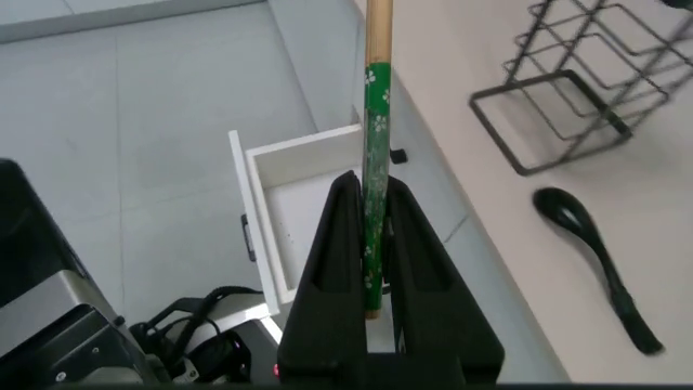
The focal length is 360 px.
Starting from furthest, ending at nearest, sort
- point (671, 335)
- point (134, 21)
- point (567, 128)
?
point (134, 21) → point (567, 128) → point (671, 335)

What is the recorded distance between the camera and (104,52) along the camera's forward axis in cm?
156.6

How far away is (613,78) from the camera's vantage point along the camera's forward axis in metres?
0.463

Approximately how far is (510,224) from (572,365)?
13.3 centimetres

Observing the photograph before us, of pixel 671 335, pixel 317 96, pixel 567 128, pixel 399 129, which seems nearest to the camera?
pixel 671 335

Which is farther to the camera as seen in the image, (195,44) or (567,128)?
(195,44)

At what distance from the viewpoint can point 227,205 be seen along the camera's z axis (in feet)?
4.028

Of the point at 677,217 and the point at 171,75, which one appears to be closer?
the point at 677,217

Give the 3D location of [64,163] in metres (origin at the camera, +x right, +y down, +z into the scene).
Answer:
(-1.045, -0.128, 1.325)

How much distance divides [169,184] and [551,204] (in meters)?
1.238

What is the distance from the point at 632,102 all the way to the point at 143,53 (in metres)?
1.745

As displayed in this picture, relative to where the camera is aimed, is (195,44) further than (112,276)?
Yes

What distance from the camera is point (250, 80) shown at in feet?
4.778

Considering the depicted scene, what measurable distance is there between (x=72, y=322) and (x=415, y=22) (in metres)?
0.560

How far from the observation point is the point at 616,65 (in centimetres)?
47.7

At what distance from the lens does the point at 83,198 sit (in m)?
1.255

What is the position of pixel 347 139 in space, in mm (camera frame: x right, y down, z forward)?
(12, -127, 782)

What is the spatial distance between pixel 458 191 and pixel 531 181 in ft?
0.264

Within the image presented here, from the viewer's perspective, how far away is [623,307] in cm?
30.7

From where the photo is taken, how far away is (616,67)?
18.67 inches

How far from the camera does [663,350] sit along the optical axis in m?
0.305

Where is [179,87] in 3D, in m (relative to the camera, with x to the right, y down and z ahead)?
(-0.672, -0.454, 1.457)

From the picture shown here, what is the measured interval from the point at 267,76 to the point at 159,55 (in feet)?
1.675
